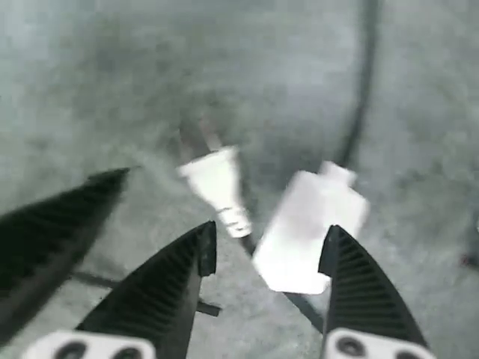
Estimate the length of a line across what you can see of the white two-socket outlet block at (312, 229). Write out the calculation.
Real size: about 5.8 cm
Endpoints: (281, 291), (343, 169)
Apparent size = sqrt((343 - 281)^2 + (291 - 169)^2) = 137 px
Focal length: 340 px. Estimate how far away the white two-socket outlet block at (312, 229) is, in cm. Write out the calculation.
Depth = focal length * real size / apparent size = 340 * 5.8 / 137 = 14.4 cm
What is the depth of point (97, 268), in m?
0.168
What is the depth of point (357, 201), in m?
0.139
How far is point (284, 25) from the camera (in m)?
0.132
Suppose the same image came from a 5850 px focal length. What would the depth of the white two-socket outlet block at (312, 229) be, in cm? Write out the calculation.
Depth = focal length * real size / apparent size = 5850 * 5.8 / 137 = 247.7 cm
